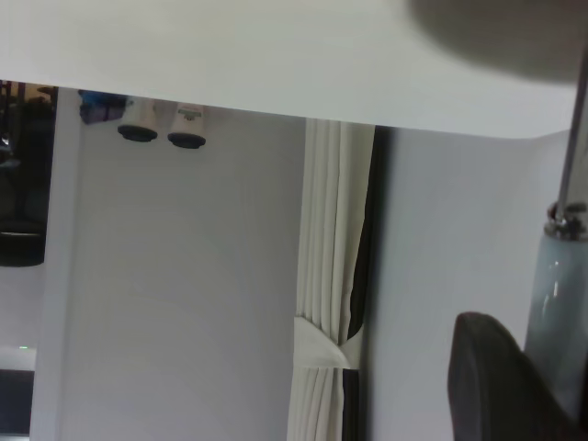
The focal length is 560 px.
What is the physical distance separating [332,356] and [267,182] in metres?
0.49

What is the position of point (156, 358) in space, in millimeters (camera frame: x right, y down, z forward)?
(-355, 326, 1402)

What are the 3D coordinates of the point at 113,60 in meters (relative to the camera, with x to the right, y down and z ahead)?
(-0.154, -0.138, 0.468)

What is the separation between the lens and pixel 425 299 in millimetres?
930

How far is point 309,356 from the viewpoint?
1263 millimetres

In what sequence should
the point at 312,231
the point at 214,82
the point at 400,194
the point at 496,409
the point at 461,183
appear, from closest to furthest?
1. the point at 496,409
2. the point at 214,82
3. the point at 461,183
4. the point at 400,194
5. the point at 312,231

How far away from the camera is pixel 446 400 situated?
82.4 centimetres

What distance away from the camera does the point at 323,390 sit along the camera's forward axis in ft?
4.07

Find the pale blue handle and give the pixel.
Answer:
(556, 294)

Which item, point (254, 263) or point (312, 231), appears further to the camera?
point (254, 263)

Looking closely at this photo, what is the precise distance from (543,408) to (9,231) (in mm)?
2841

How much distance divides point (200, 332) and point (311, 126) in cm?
58.3

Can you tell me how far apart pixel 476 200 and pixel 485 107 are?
285 mm

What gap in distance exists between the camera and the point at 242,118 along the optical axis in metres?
1.47

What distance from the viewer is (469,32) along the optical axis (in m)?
0.34

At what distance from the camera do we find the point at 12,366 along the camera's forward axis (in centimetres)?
258.7

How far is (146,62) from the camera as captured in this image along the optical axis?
1.521 feet

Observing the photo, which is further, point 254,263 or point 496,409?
point 254,263
